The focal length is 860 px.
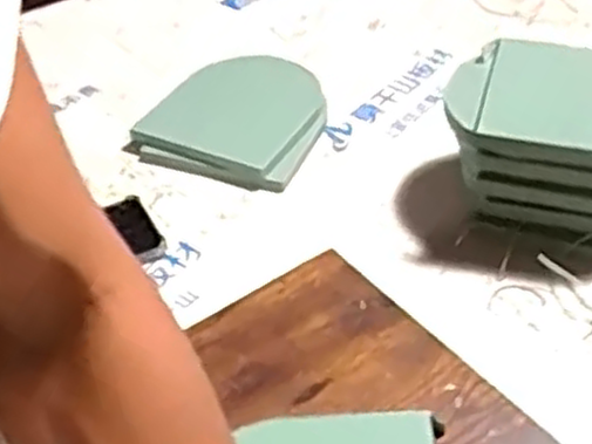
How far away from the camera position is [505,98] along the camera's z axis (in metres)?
0.704

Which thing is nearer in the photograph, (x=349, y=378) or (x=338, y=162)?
(x=349, y=378)

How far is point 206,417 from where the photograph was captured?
35.2 cm

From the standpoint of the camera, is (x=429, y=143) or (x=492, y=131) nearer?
(x=492, y=131)

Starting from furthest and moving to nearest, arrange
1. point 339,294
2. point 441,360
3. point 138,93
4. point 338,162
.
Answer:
point 138,93 → point 338,162 → point 339,294 → point 441,360

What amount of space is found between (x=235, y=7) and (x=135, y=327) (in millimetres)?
781

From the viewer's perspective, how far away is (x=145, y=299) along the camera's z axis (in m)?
0.352

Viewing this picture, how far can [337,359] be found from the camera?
0.662 m

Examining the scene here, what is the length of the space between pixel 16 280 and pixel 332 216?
18.95 inches

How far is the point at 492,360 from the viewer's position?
648mm

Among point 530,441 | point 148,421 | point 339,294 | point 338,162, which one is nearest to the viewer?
point 148,421

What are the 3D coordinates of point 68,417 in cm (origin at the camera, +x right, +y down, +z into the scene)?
(-8.8, 7.7, 34.8)

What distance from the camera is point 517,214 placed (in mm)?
723

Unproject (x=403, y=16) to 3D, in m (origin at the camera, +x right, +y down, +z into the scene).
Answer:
(0.131, -0.245, 1.043)

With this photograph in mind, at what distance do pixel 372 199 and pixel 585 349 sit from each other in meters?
0.245

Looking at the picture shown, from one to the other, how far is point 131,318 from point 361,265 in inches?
16.27

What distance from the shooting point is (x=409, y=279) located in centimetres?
72.6

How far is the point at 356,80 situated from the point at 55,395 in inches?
25.53

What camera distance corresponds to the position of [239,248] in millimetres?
788

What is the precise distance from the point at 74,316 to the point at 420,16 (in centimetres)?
80.4

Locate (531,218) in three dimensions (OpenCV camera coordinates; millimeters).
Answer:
(201, -4, 719)

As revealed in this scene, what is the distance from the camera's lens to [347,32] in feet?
3.306

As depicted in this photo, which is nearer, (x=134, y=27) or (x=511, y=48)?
(x=511, y=48)
